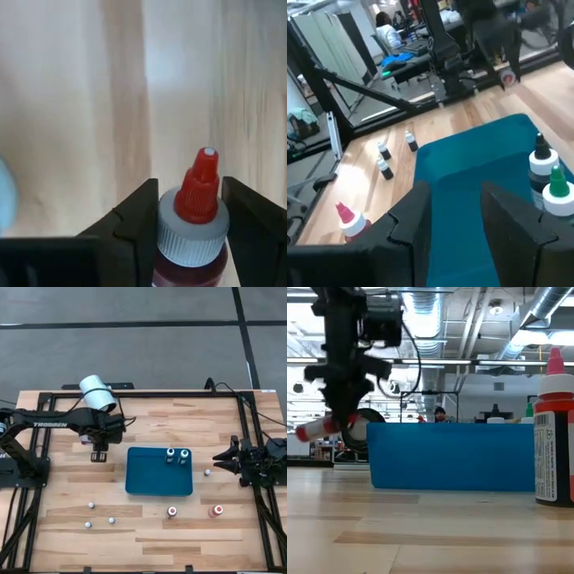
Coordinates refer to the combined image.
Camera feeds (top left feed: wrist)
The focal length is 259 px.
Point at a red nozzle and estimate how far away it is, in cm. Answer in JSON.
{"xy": [202, 177], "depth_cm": 8.1}
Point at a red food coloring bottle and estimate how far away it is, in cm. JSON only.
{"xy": [191, 227], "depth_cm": 8.5}
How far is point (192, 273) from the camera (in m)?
0.090
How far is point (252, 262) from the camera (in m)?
0.076
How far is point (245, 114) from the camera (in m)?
0.178
